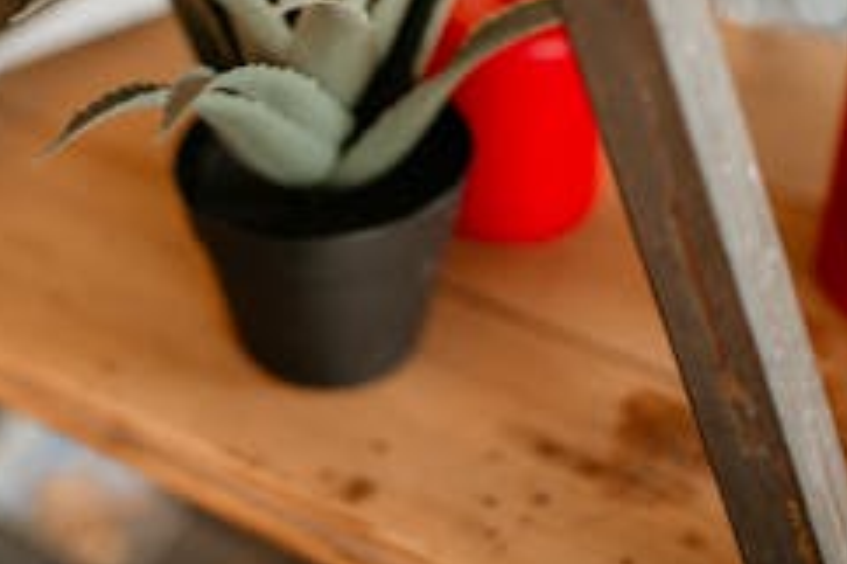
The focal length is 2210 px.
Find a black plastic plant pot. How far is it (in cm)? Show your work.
Pixel: (327, 257)
Opposite edges: (211, 257), (442, 250)
Apparent size = √((442 − 211)² + (257 − 250)²) = 231 px
Real size ≈ 7.0 cm
Depth = focal length × real size / apparent size = 2210 × 7.0 / 231 = 67.0 cm
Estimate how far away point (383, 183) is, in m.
0.677
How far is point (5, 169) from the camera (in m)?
0.788
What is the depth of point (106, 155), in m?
0.792
